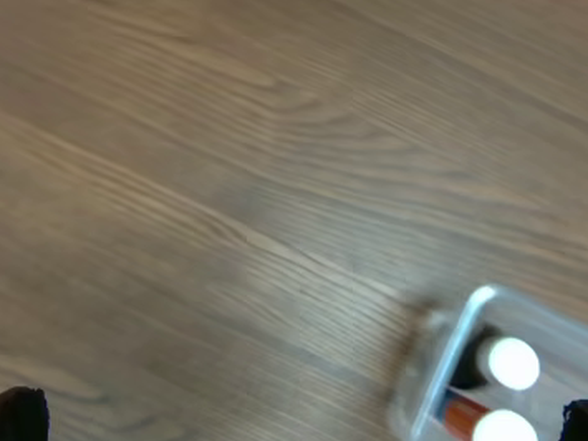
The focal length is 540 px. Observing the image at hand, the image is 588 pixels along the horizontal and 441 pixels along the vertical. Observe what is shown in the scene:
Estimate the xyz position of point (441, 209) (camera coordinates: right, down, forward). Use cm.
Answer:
(12.4, -0.9, 45.0)

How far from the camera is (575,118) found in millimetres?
475

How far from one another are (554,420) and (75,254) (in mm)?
406

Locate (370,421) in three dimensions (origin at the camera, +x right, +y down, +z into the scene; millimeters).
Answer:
(60, 158, 418)

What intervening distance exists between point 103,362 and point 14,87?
23.0 cm

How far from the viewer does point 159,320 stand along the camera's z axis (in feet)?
1.362

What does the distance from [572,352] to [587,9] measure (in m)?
0.312

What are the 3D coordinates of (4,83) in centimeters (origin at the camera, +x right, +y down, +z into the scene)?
(-23.2, -10.9, 43.3)

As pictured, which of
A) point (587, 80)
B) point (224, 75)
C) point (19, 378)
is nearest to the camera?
point (19, 378)

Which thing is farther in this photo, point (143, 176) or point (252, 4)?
point (252, 4)

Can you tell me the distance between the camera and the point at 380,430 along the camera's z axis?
1.371ft

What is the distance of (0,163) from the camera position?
42.3 centimetres

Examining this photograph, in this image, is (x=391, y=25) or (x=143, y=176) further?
(x=391, y=25)

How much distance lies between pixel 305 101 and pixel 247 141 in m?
0.060

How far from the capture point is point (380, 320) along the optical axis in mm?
431

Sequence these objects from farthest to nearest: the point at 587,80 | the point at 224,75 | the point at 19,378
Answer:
the point at 587,80, the point at 224,75, the point at 19,378

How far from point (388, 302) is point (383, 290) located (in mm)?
10

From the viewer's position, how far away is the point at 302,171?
44.4 cm

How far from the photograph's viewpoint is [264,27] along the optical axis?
18.12 inches

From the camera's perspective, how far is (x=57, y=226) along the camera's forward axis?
1.376 feet

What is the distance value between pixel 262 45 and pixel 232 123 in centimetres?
7.3

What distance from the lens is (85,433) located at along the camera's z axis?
398 millimetres
